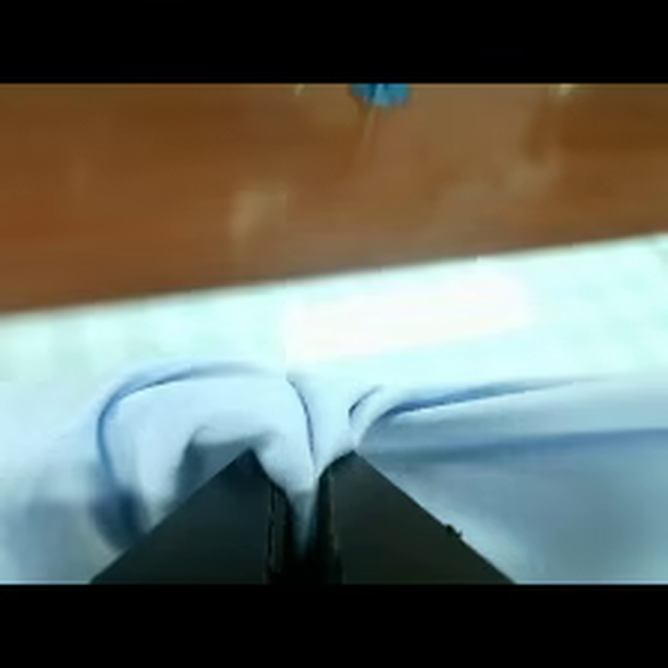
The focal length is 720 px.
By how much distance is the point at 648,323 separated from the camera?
947 mm

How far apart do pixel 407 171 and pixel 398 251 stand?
18.3 centimetres

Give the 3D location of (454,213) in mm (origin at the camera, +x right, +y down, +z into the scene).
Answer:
(207, -192, 1037)

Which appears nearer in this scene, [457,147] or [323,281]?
[323,281]

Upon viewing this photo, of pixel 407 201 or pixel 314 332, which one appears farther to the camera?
pixel 407 201

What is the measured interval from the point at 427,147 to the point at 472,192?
0.379 ft

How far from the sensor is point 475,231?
1.019m

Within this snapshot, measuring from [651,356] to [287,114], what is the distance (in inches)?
25.29

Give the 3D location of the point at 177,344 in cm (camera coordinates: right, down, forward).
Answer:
(-15.1, -0.1, 80.7)

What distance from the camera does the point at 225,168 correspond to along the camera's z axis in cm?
102.4

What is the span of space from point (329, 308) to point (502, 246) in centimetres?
29.4

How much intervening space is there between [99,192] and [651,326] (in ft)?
2.463

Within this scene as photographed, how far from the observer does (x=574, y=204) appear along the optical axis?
1.094m

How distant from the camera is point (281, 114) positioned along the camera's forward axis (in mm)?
1128

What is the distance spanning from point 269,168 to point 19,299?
0.407m

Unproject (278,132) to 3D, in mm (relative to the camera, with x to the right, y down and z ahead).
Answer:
(-50, -326, 1097)

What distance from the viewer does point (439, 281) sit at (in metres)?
0.937

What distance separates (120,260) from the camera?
87.7 centimetres

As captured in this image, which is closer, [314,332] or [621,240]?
[314,332]

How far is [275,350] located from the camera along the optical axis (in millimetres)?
824

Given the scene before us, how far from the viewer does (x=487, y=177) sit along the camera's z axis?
1104 millimetres
